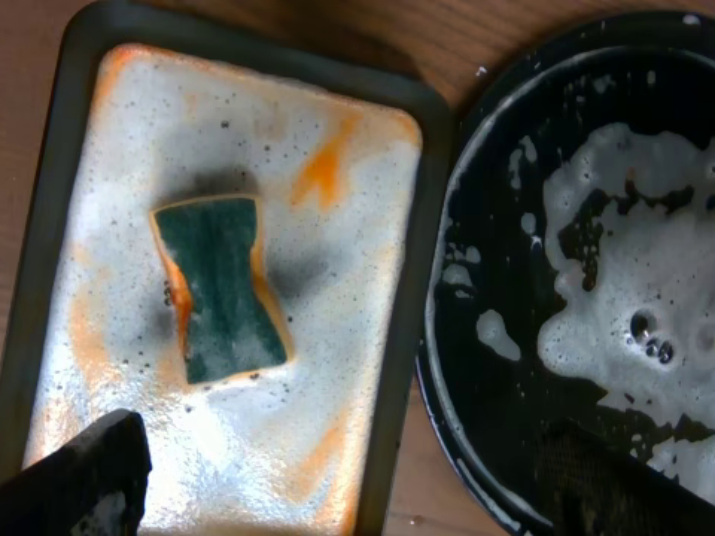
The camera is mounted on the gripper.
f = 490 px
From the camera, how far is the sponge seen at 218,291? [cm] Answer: 23.3
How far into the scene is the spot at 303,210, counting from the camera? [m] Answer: 0.267
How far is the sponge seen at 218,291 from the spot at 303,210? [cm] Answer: 6.6
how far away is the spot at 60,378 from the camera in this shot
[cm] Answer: 23.7
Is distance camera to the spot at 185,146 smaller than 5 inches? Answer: No
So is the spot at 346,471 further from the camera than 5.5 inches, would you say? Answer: Yes
